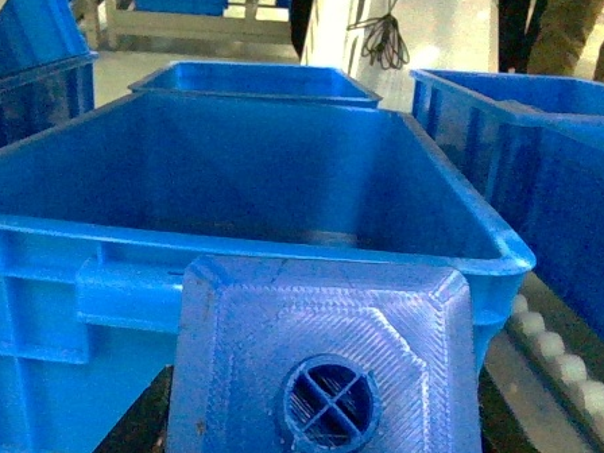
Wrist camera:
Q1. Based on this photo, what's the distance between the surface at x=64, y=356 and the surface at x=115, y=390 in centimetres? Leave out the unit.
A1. 3.3

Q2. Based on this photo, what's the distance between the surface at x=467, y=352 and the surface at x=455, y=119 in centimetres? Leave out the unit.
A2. 83.5

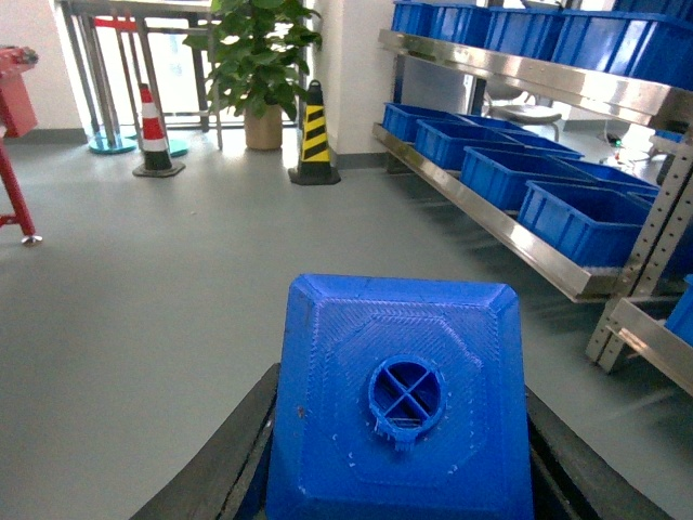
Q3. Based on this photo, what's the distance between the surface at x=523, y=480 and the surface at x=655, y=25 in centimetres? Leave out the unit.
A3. 141.4

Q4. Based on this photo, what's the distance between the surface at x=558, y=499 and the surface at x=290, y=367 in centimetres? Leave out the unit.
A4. 4.6

